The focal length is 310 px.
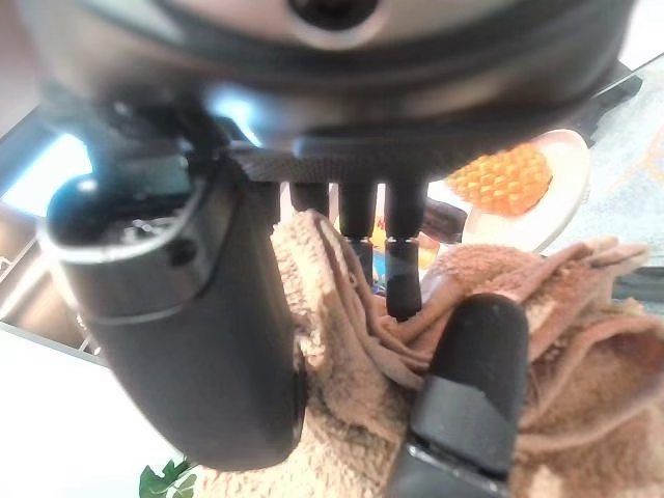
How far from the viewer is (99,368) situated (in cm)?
115.8

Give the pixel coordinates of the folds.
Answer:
(581, 342)

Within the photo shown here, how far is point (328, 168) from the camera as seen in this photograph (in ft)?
0.242

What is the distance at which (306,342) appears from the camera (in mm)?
86

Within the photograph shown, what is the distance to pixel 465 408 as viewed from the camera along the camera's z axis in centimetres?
6.4

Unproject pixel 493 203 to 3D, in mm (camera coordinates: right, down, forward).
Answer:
(182, -61, 353)

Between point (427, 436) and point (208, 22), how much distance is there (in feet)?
0.258

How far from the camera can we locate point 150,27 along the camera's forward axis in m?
0.038

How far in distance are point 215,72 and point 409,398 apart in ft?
0.298

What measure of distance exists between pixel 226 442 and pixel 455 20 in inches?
3.35

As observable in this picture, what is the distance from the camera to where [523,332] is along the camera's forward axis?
7.2 centimetres

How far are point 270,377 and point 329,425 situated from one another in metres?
0.036

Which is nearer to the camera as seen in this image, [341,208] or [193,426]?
[193,426]

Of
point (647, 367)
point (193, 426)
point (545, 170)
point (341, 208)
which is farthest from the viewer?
point (545, 170)

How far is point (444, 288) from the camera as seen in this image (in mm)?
124

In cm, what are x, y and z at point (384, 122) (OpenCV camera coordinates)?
(0.9, -2.2, 5.1)

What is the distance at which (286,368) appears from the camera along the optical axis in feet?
0.235

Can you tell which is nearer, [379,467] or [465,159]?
[465,159]
